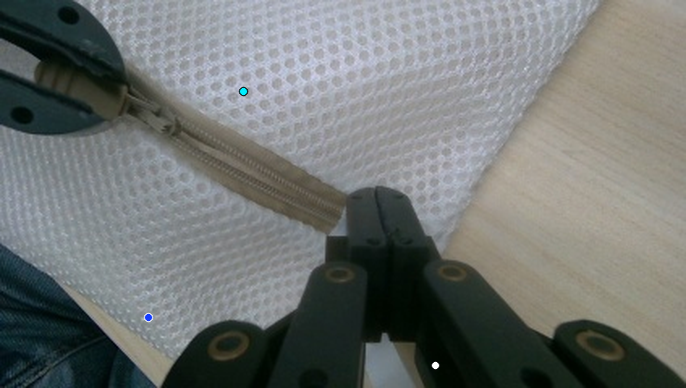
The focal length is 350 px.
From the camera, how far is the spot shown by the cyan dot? About 0.12 metres from the camera.
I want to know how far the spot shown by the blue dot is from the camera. About 0.12 metres from the camera.
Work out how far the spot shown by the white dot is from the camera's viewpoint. Around 0.06 metres.
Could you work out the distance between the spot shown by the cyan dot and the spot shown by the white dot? The distance is about 0.10 metres.
